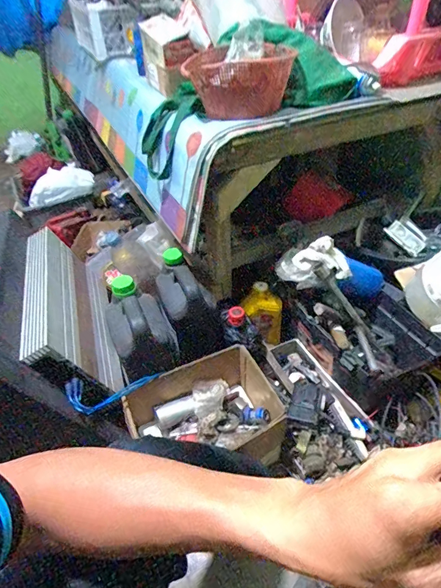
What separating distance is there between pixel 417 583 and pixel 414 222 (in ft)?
3.127

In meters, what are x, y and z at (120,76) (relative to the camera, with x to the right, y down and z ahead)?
(-0.282, -0.610, 1.062)

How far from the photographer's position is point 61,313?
771 millimetres

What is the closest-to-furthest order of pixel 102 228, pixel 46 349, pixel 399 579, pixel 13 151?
pixel 399 579
pixel 46 349
pixel 102 228
pixel 13 151

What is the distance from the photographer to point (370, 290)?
3.004ft

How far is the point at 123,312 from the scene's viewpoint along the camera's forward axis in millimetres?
789

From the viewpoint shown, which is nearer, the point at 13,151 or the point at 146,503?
the point at 146,503

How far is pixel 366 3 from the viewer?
0.861m

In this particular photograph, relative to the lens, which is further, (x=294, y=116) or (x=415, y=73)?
(x=415, y=73)

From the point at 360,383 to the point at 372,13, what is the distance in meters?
0.838

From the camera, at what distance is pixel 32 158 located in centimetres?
182.4

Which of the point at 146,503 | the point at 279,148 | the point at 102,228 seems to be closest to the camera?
the point at 146,503

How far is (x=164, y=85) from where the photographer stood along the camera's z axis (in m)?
0.882

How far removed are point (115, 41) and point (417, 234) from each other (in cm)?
101.3

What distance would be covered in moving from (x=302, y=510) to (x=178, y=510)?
87mm

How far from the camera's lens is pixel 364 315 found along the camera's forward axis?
3.062ft

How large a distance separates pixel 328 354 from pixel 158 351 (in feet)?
1.328

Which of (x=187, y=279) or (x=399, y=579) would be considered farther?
(x=187, y=279)

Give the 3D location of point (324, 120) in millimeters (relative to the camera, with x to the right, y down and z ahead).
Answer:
(210, -352, 767)

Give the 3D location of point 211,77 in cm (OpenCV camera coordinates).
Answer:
(-1.7, -40.9, 71.3)

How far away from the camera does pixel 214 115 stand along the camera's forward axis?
0.731 m

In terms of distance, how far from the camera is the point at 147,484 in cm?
28.1

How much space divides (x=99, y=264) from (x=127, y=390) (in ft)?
1.886
